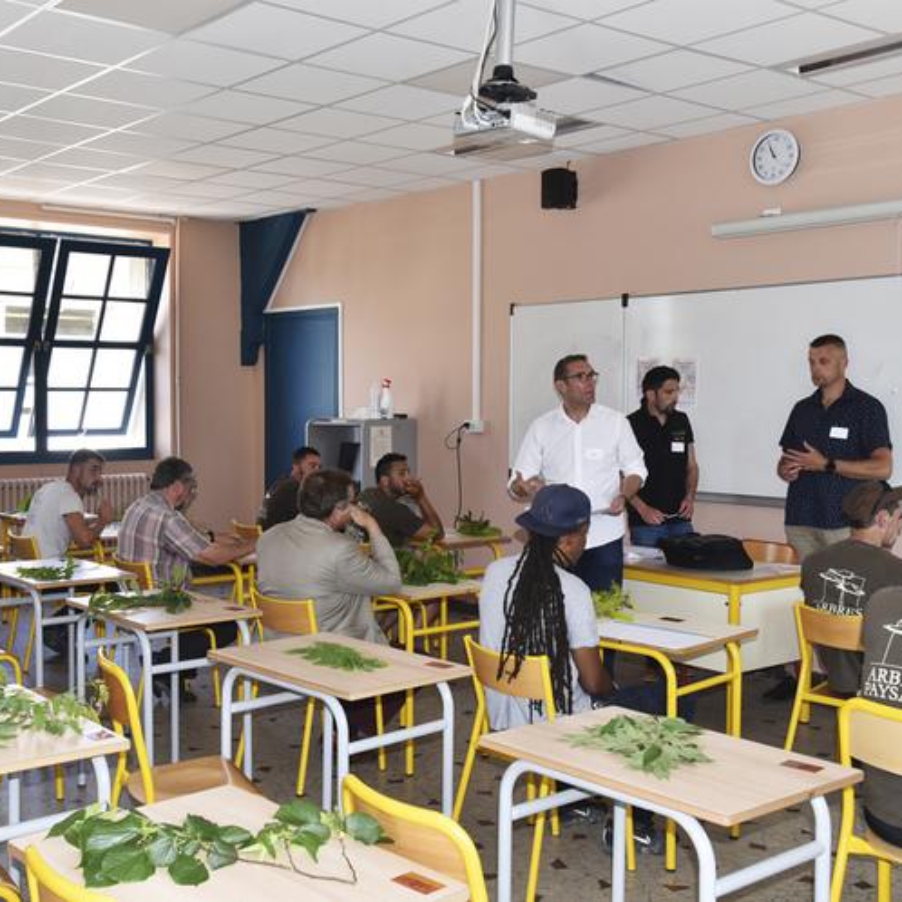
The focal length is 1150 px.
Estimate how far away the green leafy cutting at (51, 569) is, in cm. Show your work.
Endpoints: (19, 576), (79, 565)
Actual size: about 29.3 cm
Size in pixels = sqrt((79 - 19)^2 + (576 - 565)^2) = 61 px
Depth = focal length * actual size / size in pixels = 1150 * 29.3 / 61 = 552.4 cm
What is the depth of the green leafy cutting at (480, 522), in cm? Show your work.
Endpoints: (454, 523), (501, 530)
Actual size: about 28.5 cm
Size in pixels = sqrt((501 - 454)^2 + (530 - 523)^2) = 48 px
Depth = focal length * actual size / size in pixels = 1150 * 28.5 / 48 = 682.8 cm
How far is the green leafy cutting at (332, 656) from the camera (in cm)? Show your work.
Endpoints: (292, 649), (384, 666)
Actual size: about 29.2 cm
Size in pixels = sqrt((384 - 292)^2 + (666 - 649)^2) = 94 px
Depth = focal length * actual size / size in pixels = 1150 * 29.2 / 94 = 357.2 cm
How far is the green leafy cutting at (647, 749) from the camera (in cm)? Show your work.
Endpoints: (567, 737), (708, 755)
Actual size: about 33.1 cm
Size in pixels = sqrt((708 - 567)^2 + (755 - 737)^2) = 142 px
Depth = focal length * actual size / size in pixels = 1150 * 33.1 / 142 = 268.1 cm
